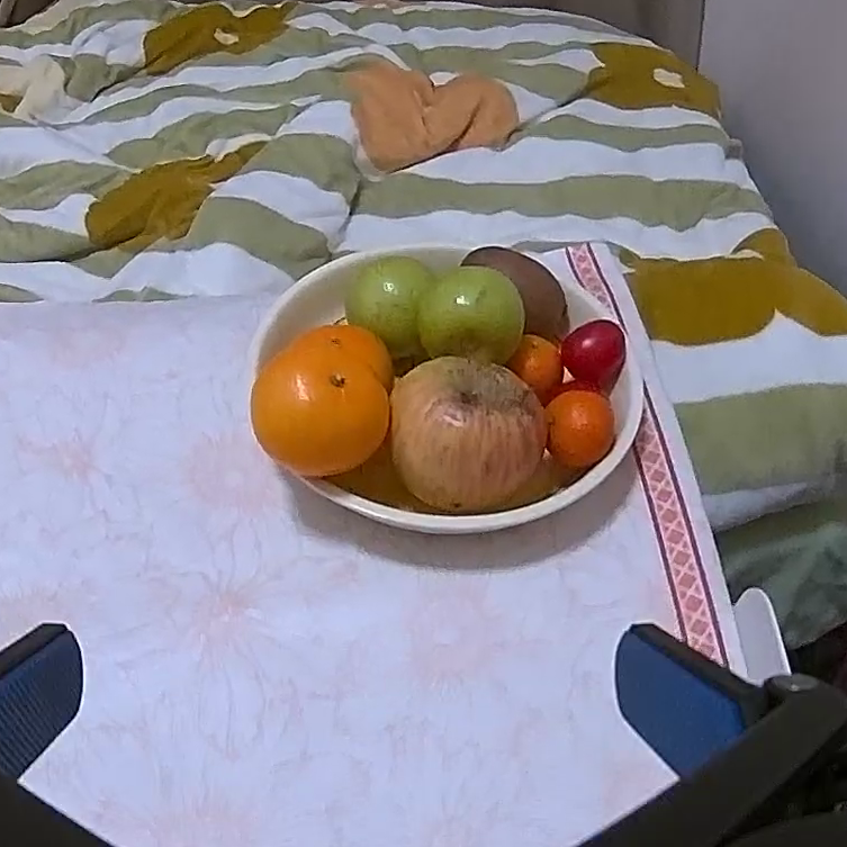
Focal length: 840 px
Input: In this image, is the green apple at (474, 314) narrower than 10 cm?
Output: yes
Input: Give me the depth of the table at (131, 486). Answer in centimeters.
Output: around 41.6 cm
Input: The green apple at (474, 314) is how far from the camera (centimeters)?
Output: around 38.9 cm
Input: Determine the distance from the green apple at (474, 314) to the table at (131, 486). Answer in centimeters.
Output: around 19.0 cm
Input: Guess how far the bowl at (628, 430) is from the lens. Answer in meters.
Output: around 0.386 m
